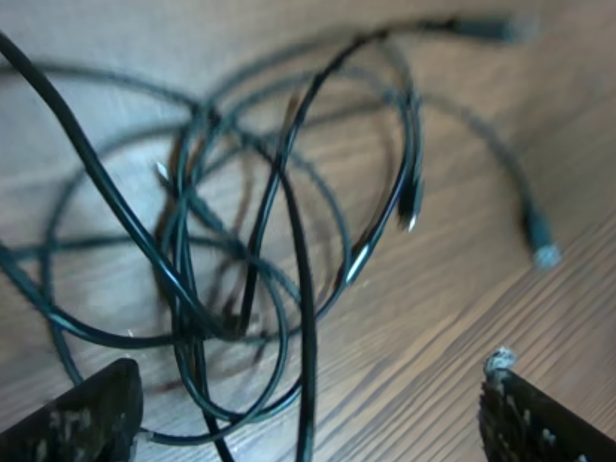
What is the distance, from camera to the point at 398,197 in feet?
0.969

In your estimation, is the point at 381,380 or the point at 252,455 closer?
the point at 252,455

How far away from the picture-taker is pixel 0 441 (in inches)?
2.48

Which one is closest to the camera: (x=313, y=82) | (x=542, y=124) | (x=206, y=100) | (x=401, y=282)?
(x=206, y=100)

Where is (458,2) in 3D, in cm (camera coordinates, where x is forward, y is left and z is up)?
(32.0, -10.2, 15.5)

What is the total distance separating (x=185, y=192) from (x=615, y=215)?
347mm

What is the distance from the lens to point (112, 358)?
226 millimetres

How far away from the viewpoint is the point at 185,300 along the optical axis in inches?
9.14

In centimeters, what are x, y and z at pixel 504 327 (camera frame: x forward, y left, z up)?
(33.4, -13.7, -6.7)

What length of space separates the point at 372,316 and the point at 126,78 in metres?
0.184

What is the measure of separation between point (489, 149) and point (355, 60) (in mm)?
117

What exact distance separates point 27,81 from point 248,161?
10.5 centimetres

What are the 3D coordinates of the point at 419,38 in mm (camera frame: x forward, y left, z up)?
(305, -72, 124)

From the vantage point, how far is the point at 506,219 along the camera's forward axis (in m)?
0.336

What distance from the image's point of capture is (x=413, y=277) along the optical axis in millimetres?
300

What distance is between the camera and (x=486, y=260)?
32.7cm

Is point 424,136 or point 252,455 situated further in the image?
point 424,136

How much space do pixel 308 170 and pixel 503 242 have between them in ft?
0.512

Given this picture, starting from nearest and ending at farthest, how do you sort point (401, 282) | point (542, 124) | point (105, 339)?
1. point (105, 339)
2. point (401, 282)
3. point (542, 124)

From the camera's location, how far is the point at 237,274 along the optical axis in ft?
0.826

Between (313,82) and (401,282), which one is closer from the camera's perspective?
(313,82)

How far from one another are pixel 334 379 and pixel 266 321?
0.055 meters

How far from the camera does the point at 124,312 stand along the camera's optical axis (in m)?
0.228
